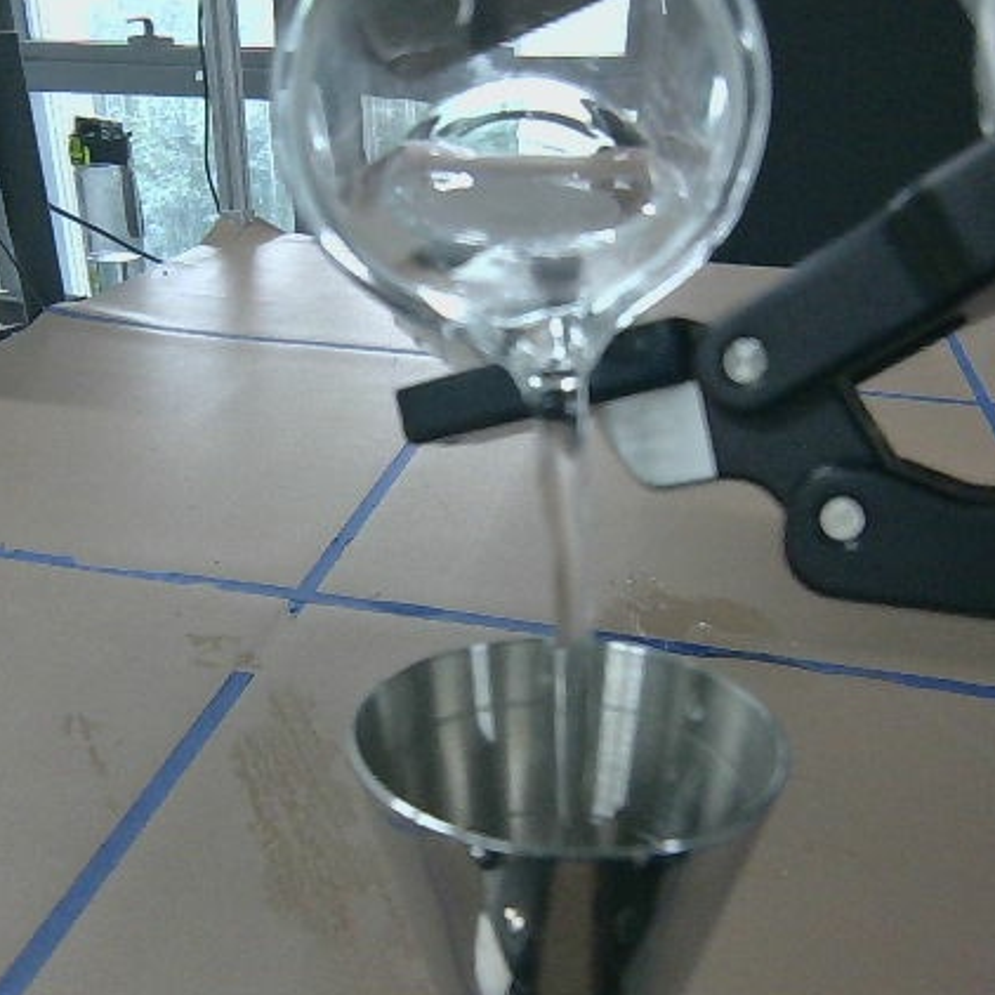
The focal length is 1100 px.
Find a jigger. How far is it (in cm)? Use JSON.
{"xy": [574, 795], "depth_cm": 19.2}
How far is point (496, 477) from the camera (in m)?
0.700
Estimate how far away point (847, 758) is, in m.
0.454
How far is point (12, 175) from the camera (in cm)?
102.3
